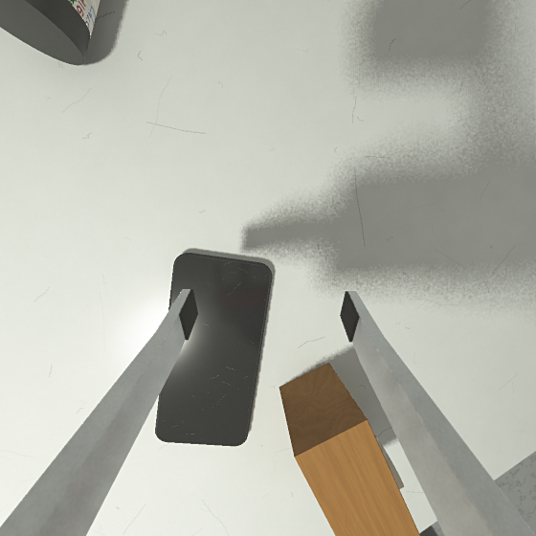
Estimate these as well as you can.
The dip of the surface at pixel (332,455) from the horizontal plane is 0 deg.
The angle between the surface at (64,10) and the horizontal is 74 deg.
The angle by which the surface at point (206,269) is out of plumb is 90 deg.
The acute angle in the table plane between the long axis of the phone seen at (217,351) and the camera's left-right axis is 81 deg.
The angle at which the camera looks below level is 82 deg.
